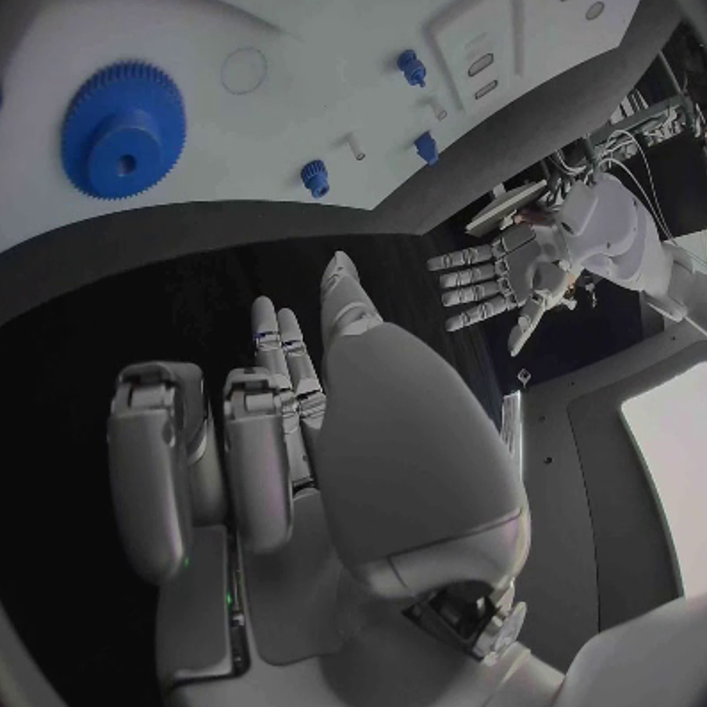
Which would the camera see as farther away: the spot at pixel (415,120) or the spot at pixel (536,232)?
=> the spot at pixel (536,232)
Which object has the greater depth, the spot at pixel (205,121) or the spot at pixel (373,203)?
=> the spot at pixel (373,203)
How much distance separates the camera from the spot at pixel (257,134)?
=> 4.7 inches
